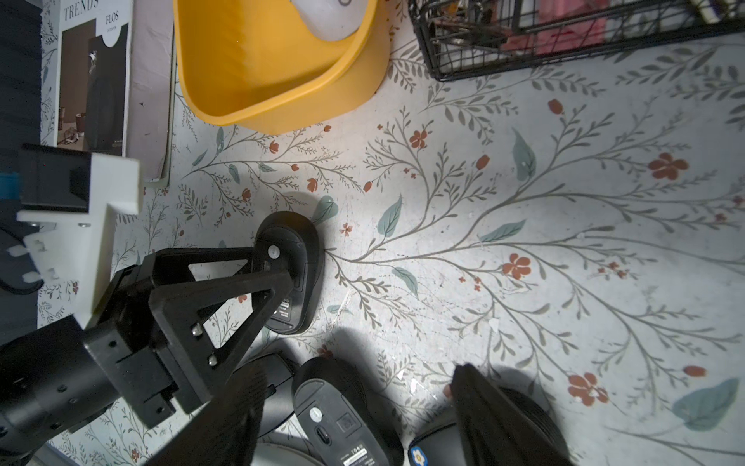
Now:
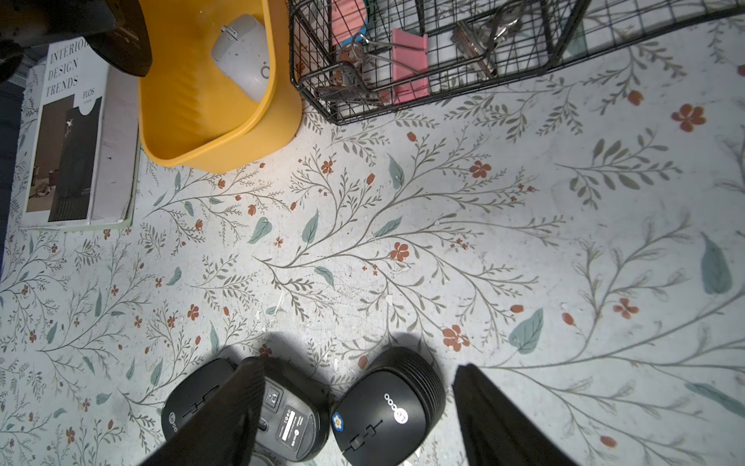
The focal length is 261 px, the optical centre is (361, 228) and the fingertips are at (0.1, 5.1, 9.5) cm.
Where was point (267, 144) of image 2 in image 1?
[343, 102]
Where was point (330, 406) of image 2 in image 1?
[402, 428]
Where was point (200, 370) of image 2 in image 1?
[251, 362]
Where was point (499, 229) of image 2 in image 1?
[686, 259]
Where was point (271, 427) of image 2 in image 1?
[333, 441]
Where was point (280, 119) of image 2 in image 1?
[369, 67]
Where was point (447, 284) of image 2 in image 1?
[584, 320]
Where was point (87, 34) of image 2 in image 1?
out of view
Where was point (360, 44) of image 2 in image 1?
out of view
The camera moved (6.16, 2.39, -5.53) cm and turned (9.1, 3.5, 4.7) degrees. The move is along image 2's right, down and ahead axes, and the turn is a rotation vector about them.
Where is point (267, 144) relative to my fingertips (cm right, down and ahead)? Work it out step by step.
In image 1: (343, 102)
Lens distortion: small
Without the rotation = (343, 102) rotated by (-9.1, -3.5, -4.7) degrees = (320, 152)
Shift in x = 320 - 267 = 53 px
Pixels from centre = 320 - 361 = -41 px
Depth = (focal length · move right - pixels from centre · move ahead) / shift = (261 · 6.16 - (-41) · (-5.53)) / 53 = (1607.76 - 226.73) / 53 = 1381.03 / 53 = 26.1 cm
Right of the camera ≈ -9.3 cm
Down from the camera ≈ -7.8 cm
Offset = (right, down, depth) - fingertips = (-9.3, -7.8, 26.1) - (0.1, 5.1, 9.5) = (-9.4, -12.9, 16.6) cm
Would closing now pinch that exact spot? no
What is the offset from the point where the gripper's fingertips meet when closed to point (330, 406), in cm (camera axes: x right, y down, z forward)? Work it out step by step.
In image 1: (402, 428)
Lens distortion: small
Without the rotation = (402, 428) rotated by (-9.1, -3.5, -4.7) degrees = (411, 497)
Shift in y = 497 - 406 = 91 px
Pixels from centre = 497 - 228 = 269 px
Depth = (focal length · move down - pixels from centre · move ahead) / shift = (261 · 2.39 - 269 · (-5.53)) / 91 = (623.79 - (-1487.57)) / 91 = 2111.36 / 91 = 23.2 cm
Right of the camera ≈ -2.7 cm
Down from the camera ≈ 14.7 cm
Offset = (right, down, depth) - fingertips = (-2.7, 14.7, 23.2) - (0.1, 5.1, 9.5) = (-2.8, 9.6, 13.7) cm
Would closing now pinch that exact spot? no
